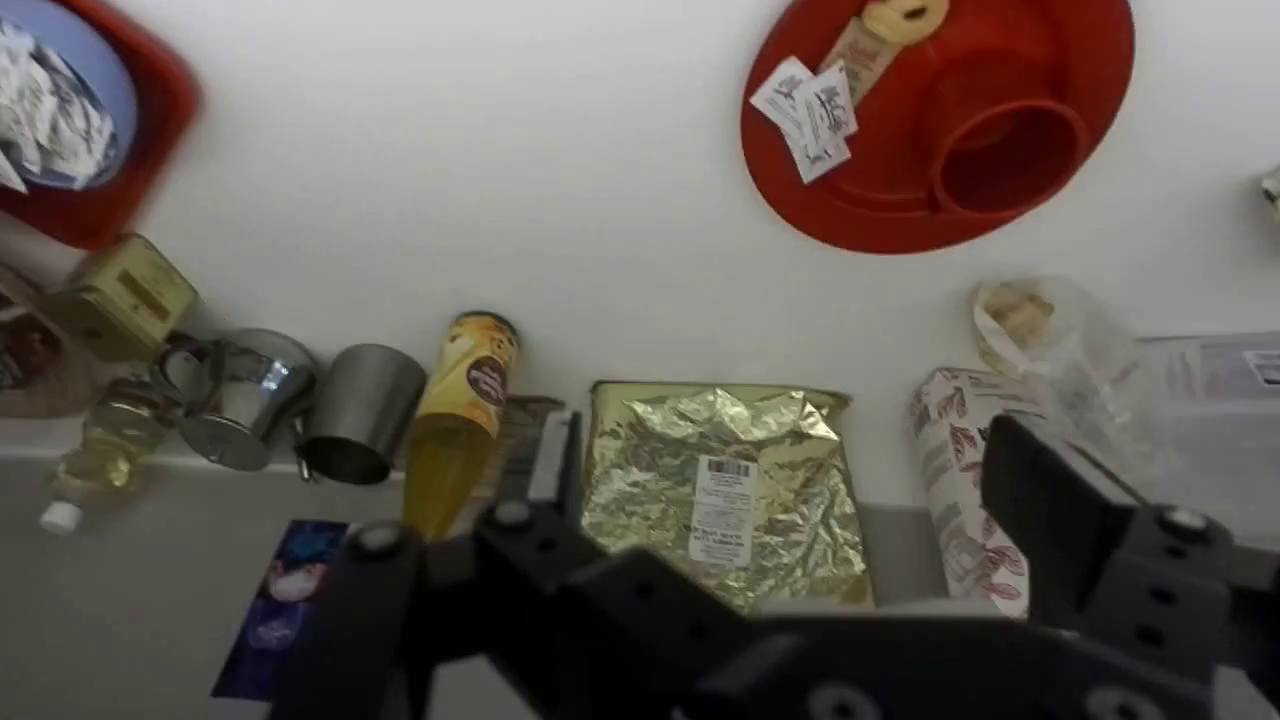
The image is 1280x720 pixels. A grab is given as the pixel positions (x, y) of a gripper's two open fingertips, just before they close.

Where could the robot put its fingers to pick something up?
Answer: [[898, 130], [973, 134]]

